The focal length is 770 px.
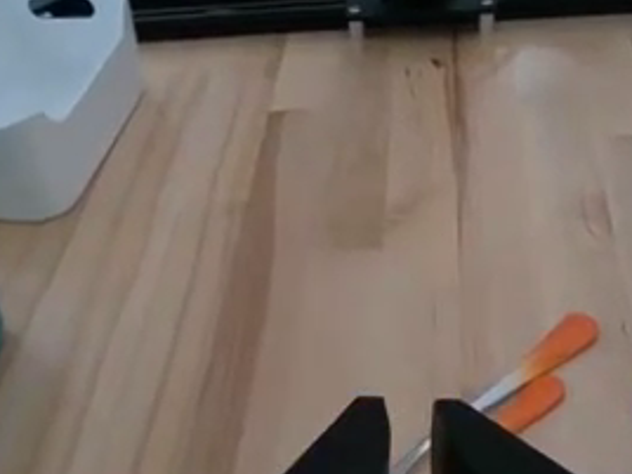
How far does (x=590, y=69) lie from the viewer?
0.580 m

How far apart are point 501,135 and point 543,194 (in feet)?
0.222

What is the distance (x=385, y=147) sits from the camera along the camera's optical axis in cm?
54.3

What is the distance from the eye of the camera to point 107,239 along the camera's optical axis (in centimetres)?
50.8

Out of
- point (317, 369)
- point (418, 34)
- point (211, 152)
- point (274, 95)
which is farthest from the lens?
point (418, 34)

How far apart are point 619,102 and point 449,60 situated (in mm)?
138

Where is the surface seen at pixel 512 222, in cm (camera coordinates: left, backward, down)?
(-12.2, -46.9, -0.8)

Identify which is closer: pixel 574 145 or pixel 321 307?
pixel 321 307

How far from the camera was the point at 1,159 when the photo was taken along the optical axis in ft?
1.616

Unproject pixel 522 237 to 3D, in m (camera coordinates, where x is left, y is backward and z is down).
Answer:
(-0.125, -0.459, 0.000)

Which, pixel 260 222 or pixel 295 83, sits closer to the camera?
pixel 260 222

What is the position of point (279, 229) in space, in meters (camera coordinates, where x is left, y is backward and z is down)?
(0.023, -0.494, -0.004)

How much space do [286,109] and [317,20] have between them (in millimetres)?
122

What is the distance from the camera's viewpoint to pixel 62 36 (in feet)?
2.105

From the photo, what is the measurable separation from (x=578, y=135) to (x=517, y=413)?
236mm

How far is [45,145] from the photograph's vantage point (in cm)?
50.0

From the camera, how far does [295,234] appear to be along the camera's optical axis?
19.22 inches

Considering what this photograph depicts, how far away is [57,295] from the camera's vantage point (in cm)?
47.6

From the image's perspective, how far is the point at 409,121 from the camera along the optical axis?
561 millimetres

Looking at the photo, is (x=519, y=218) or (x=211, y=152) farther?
(x=211, y=152)

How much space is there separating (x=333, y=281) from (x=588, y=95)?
250 mm

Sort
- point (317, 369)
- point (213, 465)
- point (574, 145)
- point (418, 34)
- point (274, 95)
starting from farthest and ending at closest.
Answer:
1. point (418, 34)
2. point (274, 95)
3. point (574, 145)
4. point (317, 369)
5. point (213, 465)

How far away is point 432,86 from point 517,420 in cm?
30.6
